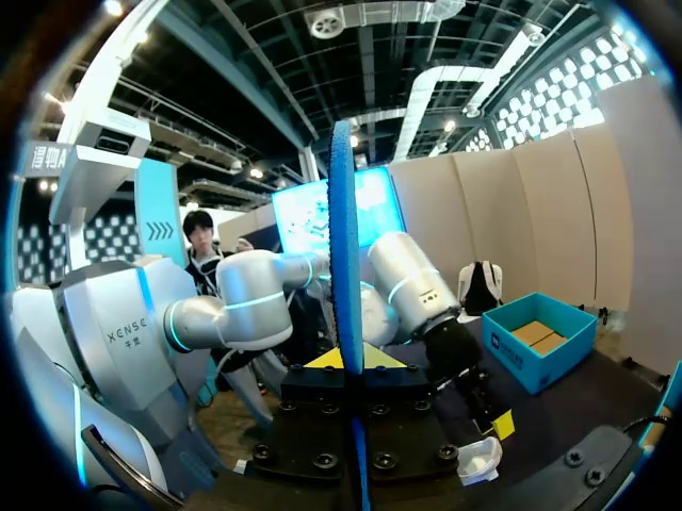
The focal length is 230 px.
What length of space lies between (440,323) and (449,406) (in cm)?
43.8

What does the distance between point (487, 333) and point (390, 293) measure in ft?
2.00

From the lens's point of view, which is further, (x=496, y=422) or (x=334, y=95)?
(x=334, y=95)

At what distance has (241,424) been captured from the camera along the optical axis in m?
1.41

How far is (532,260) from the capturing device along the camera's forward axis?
6.289 ft

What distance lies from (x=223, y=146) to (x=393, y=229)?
16.826ft

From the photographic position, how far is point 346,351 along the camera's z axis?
82mm

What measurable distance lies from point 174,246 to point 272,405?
1940 mm

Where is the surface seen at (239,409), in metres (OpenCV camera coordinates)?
(-1.154, 1.458, 1.639)

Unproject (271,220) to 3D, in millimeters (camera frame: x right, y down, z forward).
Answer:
(-961, -464, 2387)

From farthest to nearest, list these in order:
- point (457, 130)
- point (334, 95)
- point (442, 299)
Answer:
point (457, 130) > point (334, 95) > point (442, 299)

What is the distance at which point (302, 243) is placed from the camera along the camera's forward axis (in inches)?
74.06

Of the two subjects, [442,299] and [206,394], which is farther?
[206,394]

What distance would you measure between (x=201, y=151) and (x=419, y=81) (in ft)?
16.87

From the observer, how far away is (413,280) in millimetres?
330

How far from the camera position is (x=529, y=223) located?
1.86 meters

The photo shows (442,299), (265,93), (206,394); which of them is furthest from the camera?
(265,93)

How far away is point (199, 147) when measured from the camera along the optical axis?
378.1cm

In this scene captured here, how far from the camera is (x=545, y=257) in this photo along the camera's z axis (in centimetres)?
180.7

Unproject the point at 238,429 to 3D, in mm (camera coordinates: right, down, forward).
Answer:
(-1020, 1451, 1330)

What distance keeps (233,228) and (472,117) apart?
6.69m

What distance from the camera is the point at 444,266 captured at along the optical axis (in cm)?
207.7

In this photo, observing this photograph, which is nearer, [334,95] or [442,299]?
[442,299]
